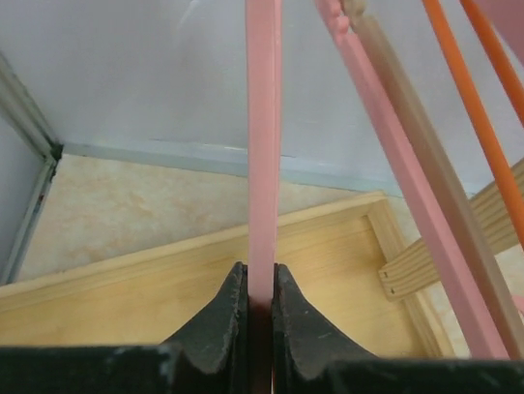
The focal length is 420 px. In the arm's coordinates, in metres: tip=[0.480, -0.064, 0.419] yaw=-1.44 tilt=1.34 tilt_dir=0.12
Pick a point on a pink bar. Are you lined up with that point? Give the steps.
Pink bar: at (495, 348)
Where the gripper would land if lowered straight down: (262, 274)
Offset right in the image: about 0.096 m
Offset up in the image: about -0.020 m
Image right, in the arm's axes = (cos(yaw), sin(yaw)) = (cos(-1.44), sin(-1.44)) = (0.130, -0.991)
Image up, in the arm's axes = (-sin(yaw), cos(yaw)) = (0.991, 0.130)
Move = offset right * image right + offset up * image up = 0.096 * (0.130, -0.991) + (-0.020) * (0.991, 0.130) = (-0.007, -0.098) m
Goal = tip + move = (0.480, -0.064) + (-0.007, -0.098) = (0.473, -0.162) m
Length of the move = sqrt((-0.007)^2 + (-0.098)^2) = 0.098 m
Lined up (within 0.02 m)? 0.098 >= 0.02, so no
